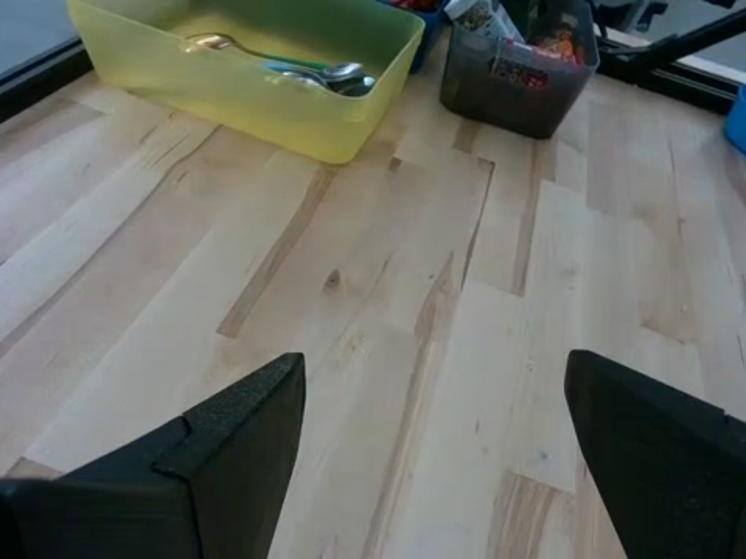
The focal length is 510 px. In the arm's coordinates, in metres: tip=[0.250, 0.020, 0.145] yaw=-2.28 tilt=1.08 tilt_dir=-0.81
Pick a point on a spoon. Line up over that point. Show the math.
Spoon: at (334, 72)
Where the gripper would land: (349, 554)
Gap right in the image ≈ -0.041 m
Gap up in the image ≈ 0.402 m
Image right, in the arm's axes = (cos(yaw), sin(yaw)) = (cos(-2.28), sin(-2.28)) = (-0.651, -0.759)
Image up, in the arm's axes = (-sin(yaw), cos(yaw)) = (0.759, -0.651)
Move = gap right × image right + gap up × image up = -0.041 × (-0.651, -0.759) + 0.402 × (0.759, -0.651) = (0.332, -0.231) m
New position = tip + move = (0.250, 0.020) + (0.332, -0.231) = (0.582, -0.211) m
Length of the move = √(0.332² + (-0.231)²) = 0.404 m
Lined up to begin with (within 0.02 m)? 0.404 ≥ 0.02, so no
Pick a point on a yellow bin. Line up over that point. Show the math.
Yellow bin: at (218, 84)
Where the gripper would land: (349, 554)
Gap right in the image ≈ -0.126 m
Gap up in the image ≈ 0.312 m
Image right, in the arm's axes = (cos(yaw), sin(yaw)) = (cos(-2.28), sin(-2.28)) = (-0.651, -0.759)
Image up, in the arm's axes = (-sin(yaw), cos(yaw)) = (0.759, -0.651)
Move = gap right × image right + gap up × image up = -0.126 × (-0.651, -0.759) + 0.312 × (0.759, -0.651) = (0.319, -0.107) m
New position = tip + move = (0.250, 0.020) + (0.319, -0.107) = (0.569, -0.087) m
Length of the move = √(0.319² + (-0.107)²) = 0.336 m
Lined up to begin with (within 0.02 m)? 0.336 ≥ 0.02, so no
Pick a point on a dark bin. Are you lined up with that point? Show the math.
Dark bin: at (510, 87)
Where the gripper would land: (349, 554)
Gap right in the image ≈ 0.122 m
Gap up in the image ≈ 0.391 m
Image right, in the arm's axes = (cos(yaw), sin(yaw)) = (cos(-2.28), sin(-2.28)) = (-0.651, -0.759)
Image up, in the arm's axes = (-sin(yaw), cos(yaw)) = (0.759, -0.651)
Move = gap right × image right + gap up × image up = 0.122 × (-0.651, -0.759) + 0.391 × (0.759, -0.651) = (0.217, -0.347) m
New position = tip + move = (0.250, 0.020) + (0.217, -0.347) = (0.467, -0.327) m
Length of the move = √(0.217² + (-0.347)²) = 0.409 m
Lined up (within 0.02 m)? 0.409 ≥ 0.02, so no
